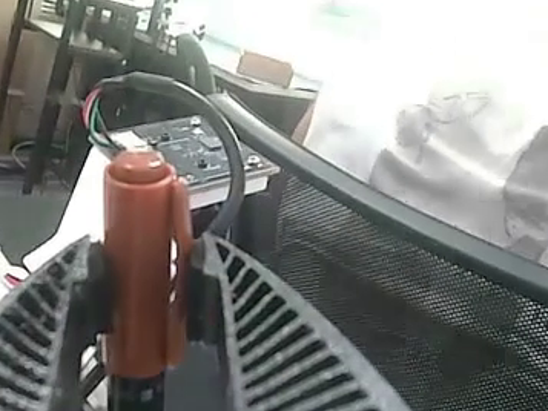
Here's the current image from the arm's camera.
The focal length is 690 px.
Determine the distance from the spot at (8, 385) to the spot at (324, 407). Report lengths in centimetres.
4
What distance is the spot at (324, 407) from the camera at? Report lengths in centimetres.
9
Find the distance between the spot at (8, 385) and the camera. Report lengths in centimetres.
9
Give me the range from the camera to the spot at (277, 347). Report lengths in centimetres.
10
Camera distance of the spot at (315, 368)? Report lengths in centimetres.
10
